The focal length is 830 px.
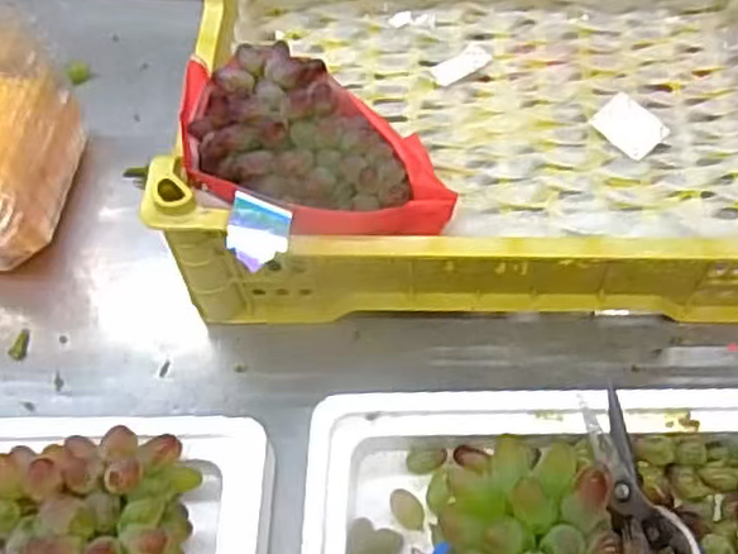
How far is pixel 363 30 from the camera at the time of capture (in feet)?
2.27

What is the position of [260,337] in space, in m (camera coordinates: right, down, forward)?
(-0.076, 0.042, 0.615)

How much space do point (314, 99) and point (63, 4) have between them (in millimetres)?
366

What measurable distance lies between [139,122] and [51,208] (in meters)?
0.12

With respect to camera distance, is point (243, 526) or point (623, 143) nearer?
point (243, 526)

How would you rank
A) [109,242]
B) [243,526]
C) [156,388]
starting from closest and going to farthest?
[243,526] → [156,388] → [109,242]

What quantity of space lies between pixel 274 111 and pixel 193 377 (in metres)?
0.20

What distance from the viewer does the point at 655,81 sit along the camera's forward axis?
0.65 metres

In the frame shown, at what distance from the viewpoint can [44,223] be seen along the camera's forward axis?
24.95 inches

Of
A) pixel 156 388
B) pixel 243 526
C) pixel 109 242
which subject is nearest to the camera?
pixel 243 526

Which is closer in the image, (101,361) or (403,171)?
(403,171)

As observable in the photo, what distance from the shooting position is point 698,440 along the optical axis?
1.689ft

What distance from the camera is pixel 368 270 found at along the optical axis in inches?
22.55

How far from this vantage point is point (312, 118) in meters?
0.53

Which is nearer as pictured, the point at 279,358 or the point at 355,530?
the point at 355,530

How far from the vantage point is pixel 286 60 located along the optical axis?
0.56m

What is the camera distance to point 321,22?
0.71 m

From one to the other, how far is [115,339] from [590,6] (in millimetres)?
464

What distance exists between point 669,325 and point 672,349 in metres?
0.02

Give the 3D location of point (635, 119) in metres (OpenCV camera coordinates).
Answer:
(0.204, -0.121, 0.615)

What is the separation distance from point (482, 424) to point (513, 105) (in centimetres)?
25.8

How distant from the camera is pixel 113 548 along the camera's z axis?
0.45 meters

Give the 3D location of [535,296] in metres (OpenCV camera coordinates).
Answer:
(0.120, 0.013, 0.586)
